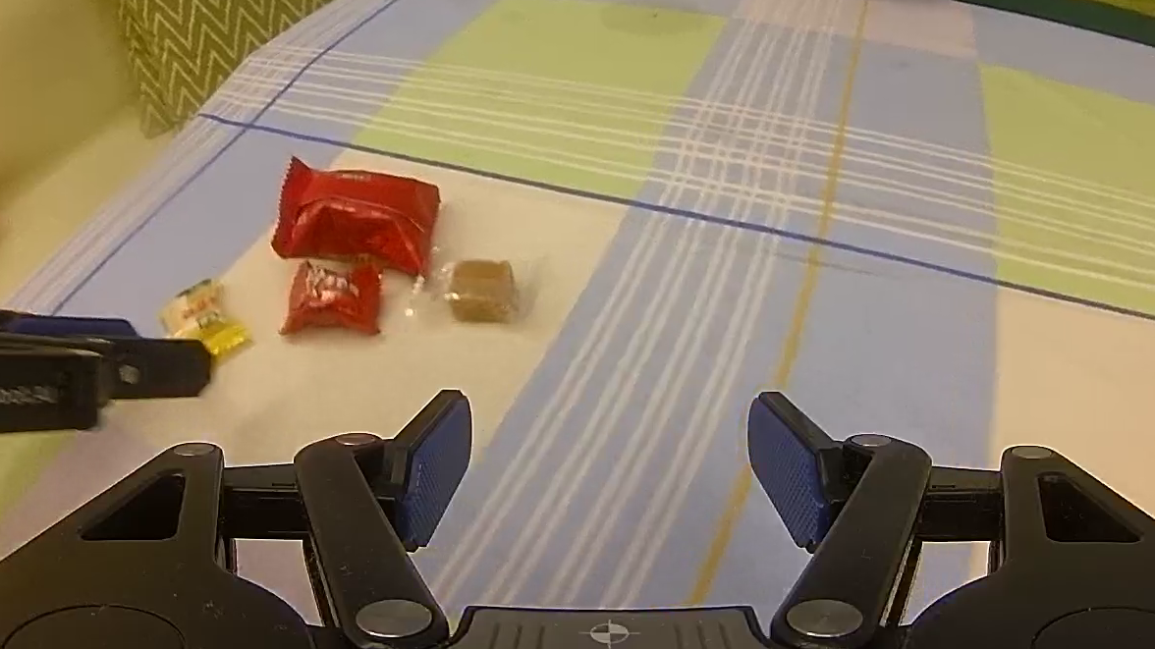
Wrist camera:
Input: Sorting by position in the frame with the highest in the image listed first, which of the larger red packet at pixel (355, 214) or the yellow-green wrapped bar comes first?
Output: the larger red packet
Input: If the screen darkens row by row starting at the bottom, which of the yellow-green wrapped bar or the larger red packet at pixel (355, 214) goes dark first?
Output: the yellow-green wrapped bar
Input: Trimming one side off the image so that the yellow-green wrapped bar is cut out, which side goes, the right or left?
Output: left
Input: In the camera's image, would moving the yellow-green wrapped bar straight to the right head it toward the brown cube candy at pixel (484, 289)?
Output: yes
